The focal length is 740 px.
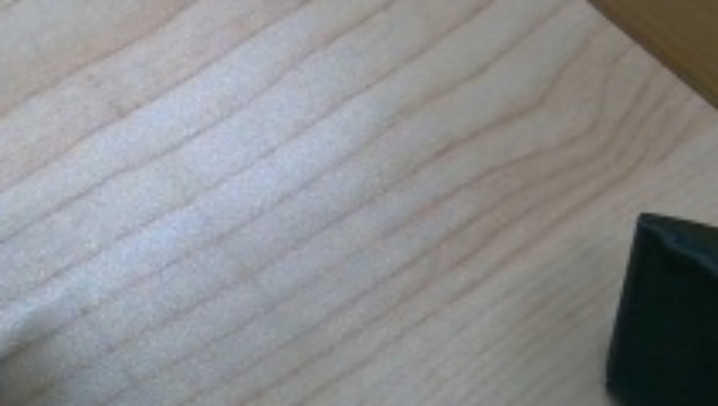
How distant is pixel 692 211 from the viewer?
0.386 feet

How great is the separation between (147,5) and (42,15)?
18 millimetres

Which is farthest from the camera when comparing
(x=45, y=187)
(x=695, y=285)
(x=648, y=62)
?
(x=648, y=62)

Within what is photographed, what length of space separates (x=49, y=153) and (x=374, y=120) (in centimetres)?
5.0

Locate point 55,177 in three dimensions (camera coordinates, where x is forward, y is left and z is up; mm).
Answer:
(106, 45, 4)

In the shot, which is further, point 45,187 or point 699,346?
point 45,187

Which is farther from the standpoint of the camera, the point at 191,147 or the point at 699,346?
the point at 191,147

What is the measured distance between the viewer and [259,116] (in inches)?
4.56

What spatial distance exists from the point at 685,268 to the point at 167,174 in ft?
0.23

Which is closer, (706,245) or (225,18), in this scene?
(706,245)

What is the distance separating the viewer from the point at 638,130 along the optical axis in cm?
12.4

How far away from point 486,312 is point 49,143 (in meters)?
0.07

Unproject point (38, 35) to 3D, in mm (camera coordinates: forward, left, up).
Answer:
(118, 53, 28)

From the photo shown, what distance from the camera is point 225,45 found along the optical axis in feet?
0.40

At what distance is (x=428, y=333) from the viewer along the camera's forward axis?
0.10 m

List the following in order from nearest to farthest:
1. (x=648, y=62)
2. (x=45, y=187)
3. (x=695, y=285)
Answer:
1. (x=695, y=285)
2. (x=45, y=187)
3. (x=648, y=62)

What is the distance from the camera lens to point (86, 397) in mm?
91

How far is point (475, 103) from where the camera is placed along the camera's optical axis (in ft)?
0.40

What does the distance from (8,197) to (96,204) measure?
1.3cm

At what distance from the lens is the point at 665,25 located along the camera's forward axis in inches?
5.00

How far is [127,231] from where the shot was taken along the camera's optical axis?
0.338ft

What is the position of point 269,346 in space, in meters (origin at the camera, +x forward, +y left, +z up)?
(0.098, 0.012, -0.020)

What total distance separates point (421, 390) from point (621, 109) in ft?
0.19
